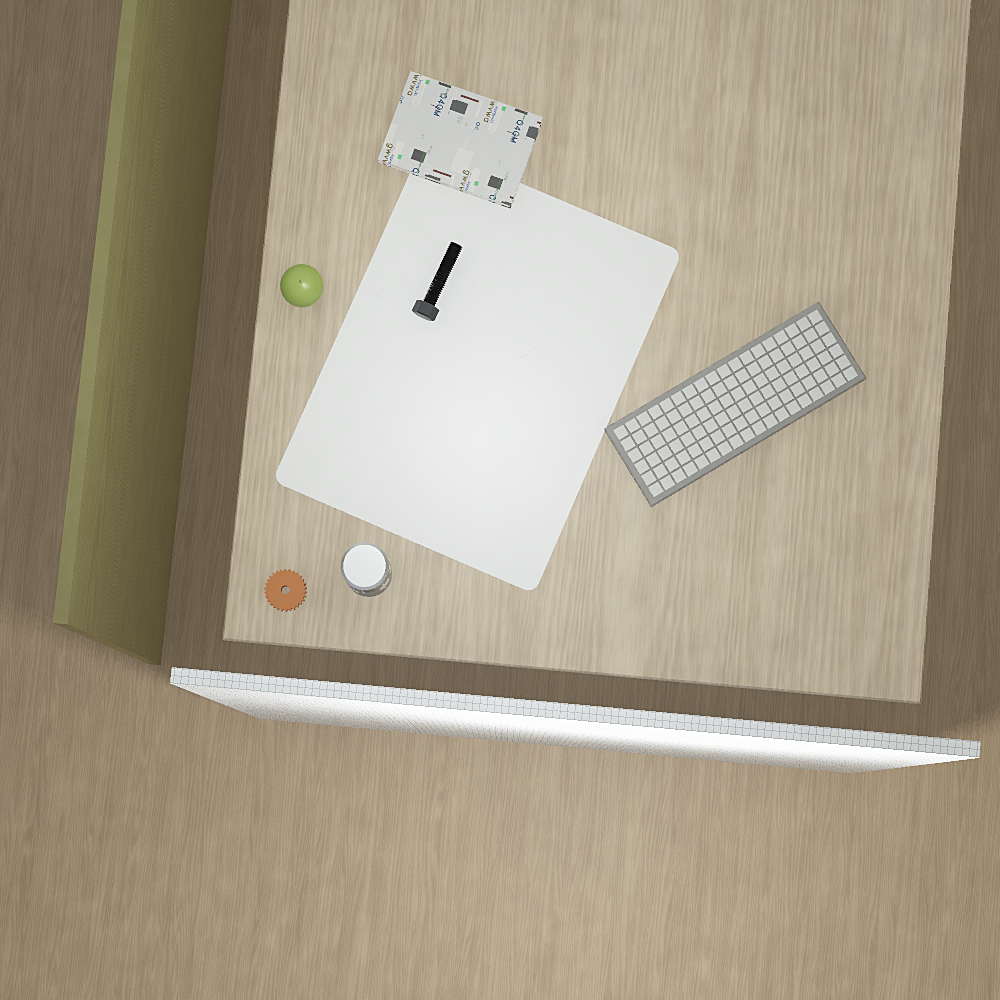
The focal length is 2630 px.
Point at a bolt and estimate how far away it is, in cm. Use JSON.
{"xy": [437, 284], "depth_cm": 374.1}
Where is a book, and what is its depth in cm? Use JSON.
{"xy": [460, 139], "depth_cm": 377.1}
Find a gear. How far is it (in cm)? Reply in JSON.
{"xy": [288, 598], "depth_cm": 369.7}
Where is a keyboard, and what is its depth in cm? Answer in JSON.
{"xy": [734, 404], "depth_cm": 372.8}
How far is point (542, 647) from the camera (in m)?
3.703
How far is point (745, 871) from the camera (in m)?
4.425
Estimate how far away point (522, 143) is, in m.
3.770
